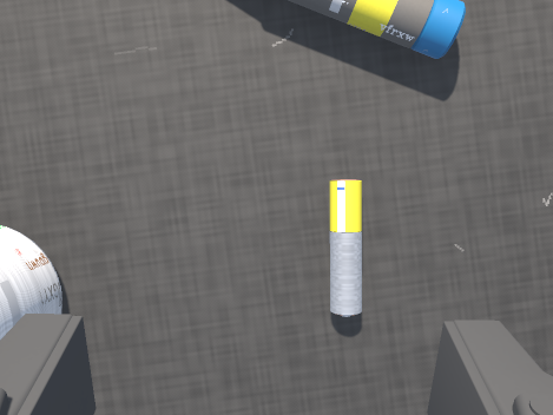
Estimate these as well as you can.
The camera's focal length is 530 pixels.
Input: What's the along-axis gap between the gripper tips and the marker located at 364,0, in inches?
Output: Roughly 3.6 inches.
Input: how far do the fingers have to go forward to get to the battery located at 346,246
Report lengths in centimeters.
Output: 7.0 centimeters.
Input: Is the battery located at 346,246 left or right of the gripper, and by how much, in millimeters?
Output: Just about 26 millimeters to the right.
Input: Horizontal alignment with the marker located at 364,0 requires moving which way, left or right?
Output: right
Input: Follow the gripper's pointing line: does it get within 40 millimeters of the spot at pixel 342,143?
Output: yes
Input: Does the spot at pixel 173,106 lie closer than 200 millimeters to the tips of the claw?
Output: yes
